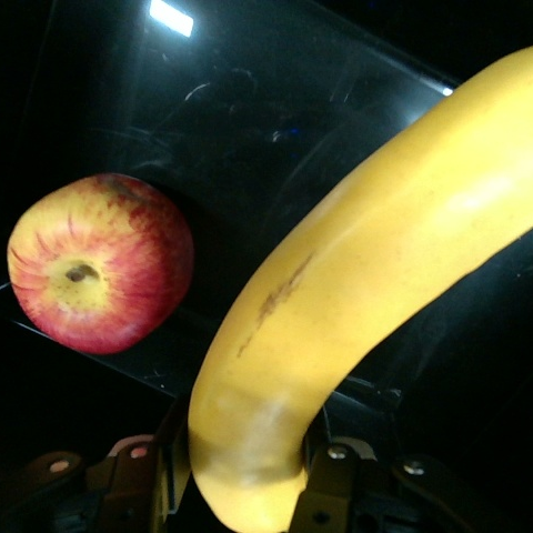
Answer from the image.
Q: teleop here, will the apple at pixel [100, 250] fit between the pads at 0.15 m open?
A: Yes.
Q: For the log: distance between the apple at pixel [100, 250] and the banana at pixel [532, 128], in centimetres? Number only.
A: 13.9
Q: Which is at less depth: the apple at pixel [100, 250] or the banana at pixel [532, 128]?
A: banana
